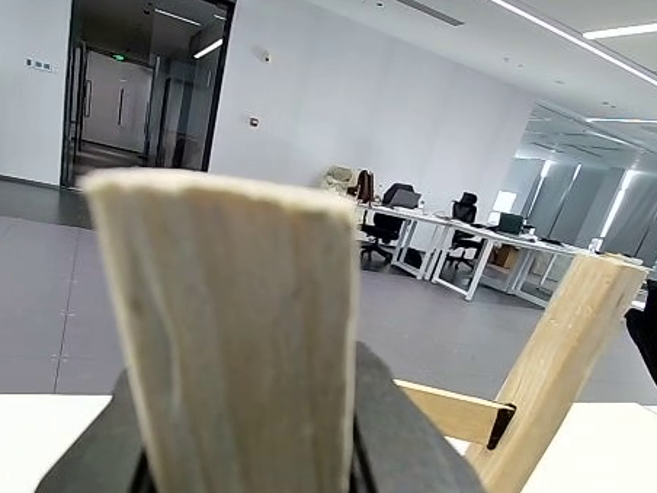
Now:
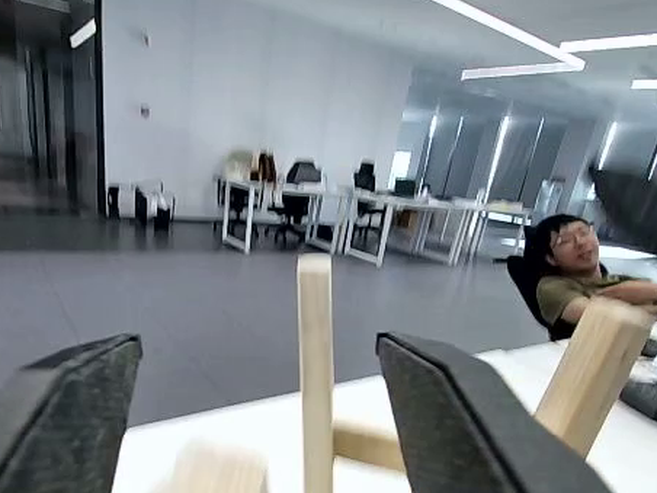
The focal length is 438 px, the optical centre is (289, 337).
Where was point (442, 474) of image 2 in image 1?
on the gripper
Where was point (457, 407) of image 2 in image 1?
on the gripper
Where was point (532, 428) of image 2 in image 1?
on the gripper
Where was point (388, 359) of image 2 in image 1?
on the gripper
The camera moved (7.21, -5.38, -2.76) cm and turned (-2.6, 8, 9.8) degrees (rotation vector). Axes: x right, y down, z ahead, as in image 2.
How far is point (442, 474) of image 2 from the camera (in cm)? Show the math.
In image 1: it moves with the camera, so can't triangulate
Depth by eye ≈ 7.3 cm
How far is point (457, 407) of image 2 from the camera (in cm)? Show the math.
In image 1: it moves with the camera, so can't triangulate
Depth by eye ≈ 6.8 cm
